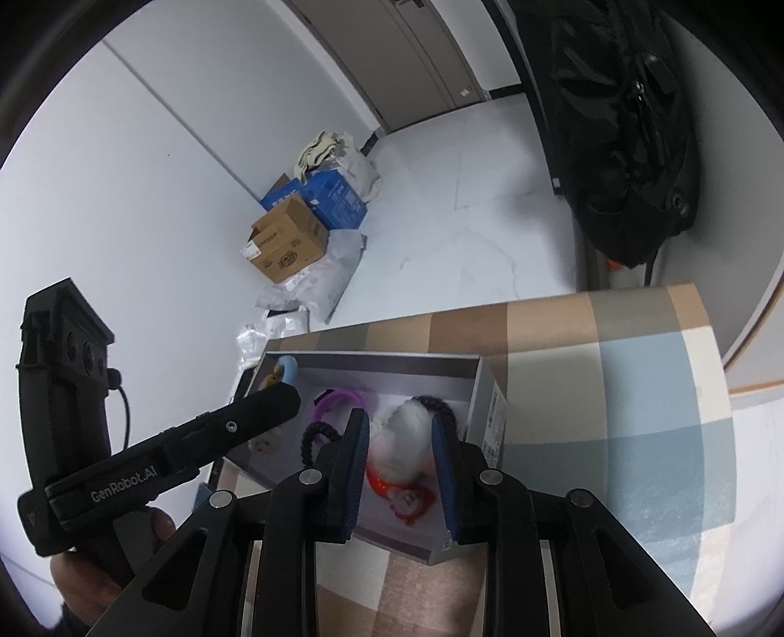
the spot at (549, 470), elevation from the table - 0mm
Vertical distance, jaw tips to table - 69mm
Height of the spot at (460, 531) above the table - 104mm
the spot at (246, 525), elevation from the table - 131mm
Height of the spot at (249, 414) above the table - 113mm
